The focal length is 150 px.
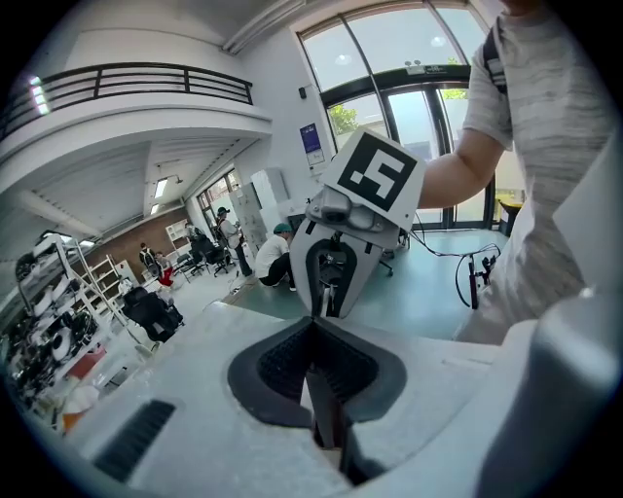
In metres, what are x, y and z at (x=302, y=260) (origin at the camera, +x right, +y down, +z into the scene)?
(-0.010, 0.017, 0.151)

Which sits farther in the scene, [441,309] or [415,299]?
[415,299]

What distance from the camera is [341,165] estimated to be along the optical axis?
0.362 ft

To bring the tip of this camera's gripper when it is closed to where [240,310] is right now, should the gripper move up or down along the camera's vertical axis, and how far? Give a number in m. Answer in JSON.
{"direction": "down", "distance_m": 0.259}

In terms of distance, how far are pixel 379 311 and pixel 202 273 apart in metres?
4.917

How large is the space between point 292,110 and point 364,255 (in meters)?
3.090

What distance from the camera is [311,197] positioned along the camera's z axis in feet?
8.898

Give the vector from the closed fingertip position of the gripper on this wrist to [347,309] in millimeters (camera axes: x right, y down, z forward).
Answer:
(29, 17, 37)

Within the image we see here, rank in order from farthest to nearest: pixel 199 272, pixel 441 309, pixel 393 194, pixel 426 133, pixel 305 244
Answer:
pixel 199 272 → pixel 426 133 → pixel 441 309 → pixel 305 244 → pixel 393 194

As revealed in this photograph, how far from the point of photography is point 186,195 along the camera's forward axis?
4771 millimetres

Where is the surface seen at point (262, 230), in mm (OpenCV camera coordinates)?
(-1077, -306, 3081)

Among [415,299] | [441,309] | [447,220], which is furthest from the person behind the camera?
[447,220]

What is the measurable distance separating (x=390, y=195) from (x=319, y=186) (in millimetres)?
2634

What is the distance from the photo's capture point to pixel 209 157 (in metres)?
2.906

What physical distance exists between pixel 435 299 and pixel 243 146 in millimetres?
4184

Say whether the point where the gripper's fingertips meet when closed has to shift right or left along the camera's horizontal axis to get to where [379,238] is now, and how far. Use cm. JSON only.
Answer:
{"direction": "right", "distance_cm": 6.0}

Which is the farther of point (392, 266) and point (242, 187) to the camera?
point (242, 187)

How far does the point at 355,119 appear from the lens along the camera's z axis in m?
2.044

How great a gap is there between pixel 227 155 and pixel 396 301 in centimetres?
445.7

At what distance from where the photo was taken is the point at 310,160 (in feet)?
7.860

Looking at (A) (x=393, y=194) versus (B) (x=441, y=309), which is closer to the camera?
(A) (x=393, y=194)

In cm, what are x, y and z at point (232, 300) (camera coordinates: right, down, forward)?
(-137.6, 96.8, 226.1)

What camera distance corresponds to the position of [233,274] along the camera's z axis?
338.7cm

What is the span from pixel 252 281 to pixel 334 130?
3.207 meters

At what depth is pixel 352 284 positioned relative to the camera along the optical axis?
0.479 ft

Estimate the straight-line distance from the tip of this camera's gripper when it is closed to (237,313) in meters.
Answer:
0.659

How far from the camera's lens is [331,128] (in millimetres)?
2210
